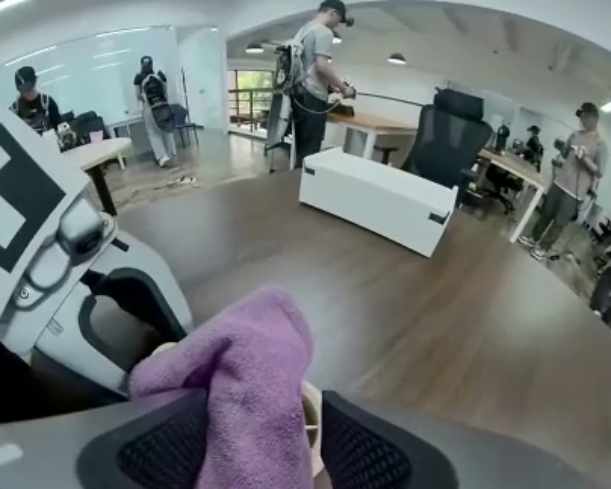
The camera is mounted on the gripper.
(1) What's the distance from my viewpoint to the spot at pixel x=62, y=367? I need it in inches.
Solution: Close to 3.1 in.
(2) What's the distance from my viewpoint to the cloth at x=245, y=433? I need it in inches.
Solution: Close to 2.8 in.
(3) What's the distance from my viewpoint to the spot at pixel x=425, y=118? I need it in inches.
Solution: Close to 61.1 in.
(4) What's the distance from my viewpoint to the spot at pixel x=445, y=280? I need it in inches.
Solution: Close to 11.9 in.
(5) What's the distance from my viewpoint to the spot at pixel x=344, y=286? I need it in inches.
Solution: Close to 10.6 in.
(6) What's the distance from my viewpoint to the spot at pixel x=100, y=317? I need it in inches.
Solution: Close to 7.2 in.
